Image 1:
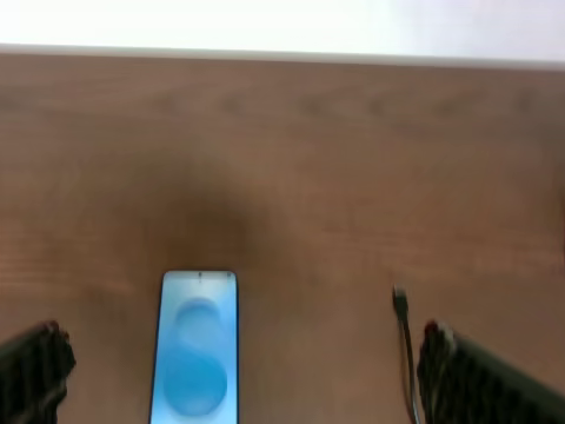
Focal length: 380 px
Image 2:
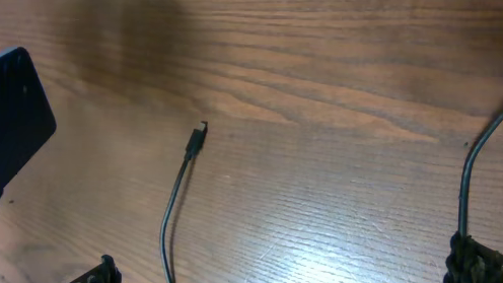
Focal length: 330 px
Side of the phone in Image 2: left.
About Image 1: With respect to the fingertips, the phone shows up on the left side of the frame.
